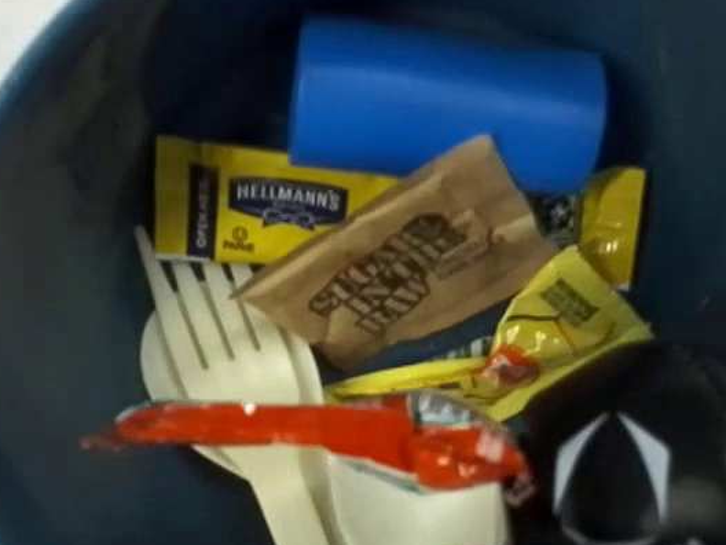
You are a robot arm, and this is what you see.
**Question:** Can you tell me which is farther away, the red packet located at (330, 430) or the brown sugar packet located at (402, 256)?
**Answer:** the brown sugar packet

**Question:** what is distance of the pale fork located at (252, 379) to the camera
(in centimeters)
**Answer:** 21.2 cm

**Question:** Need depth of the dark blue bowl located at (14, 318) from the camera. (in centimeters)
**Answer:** 17.9 cm

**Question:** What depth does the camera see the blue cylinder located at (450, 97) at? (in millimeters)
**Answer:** 191 mm

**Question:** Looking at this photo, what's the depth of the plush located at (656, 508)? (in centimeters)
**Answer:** 14.2 cm

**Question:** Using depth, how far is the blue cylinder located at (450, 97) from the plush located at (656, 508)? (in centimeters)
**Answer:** 9.3 cm

